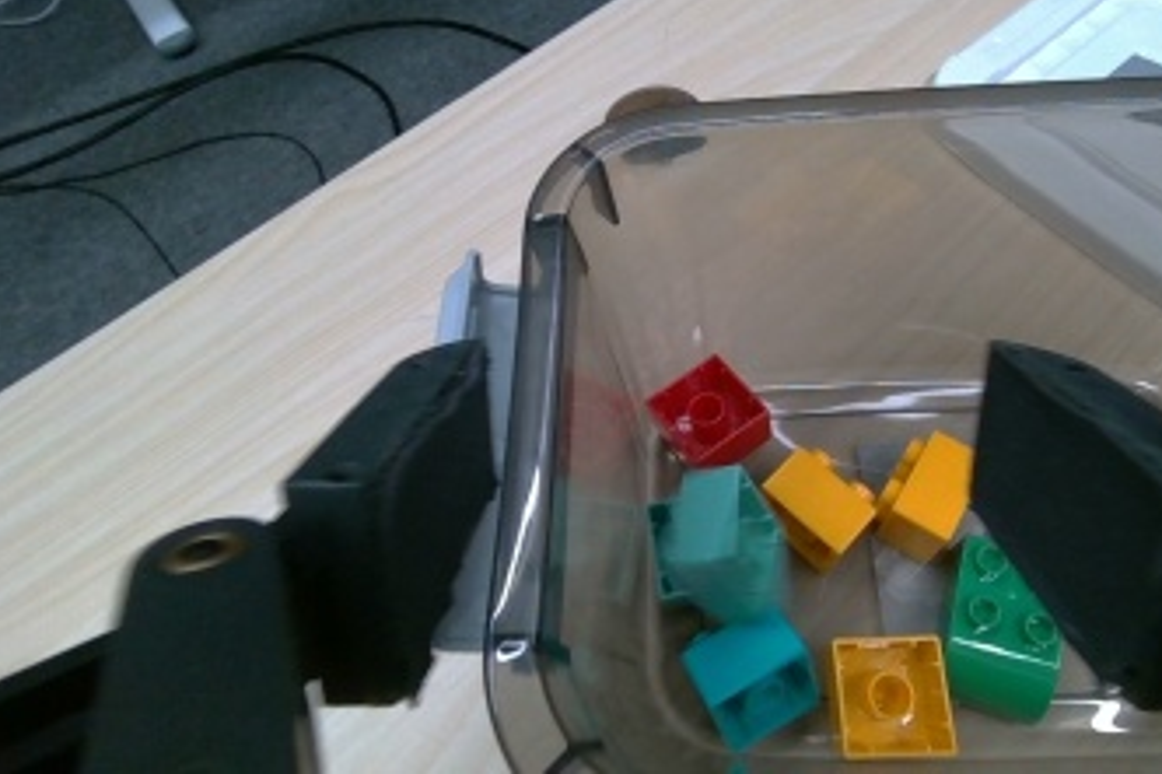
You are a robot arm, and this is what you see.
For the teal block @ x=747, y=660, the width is 3.2 cm.
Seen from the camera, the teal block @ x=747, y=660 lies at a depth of 21.6 cm.
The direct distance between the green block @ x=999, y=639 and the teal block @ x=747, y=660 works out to 7.6 cm.
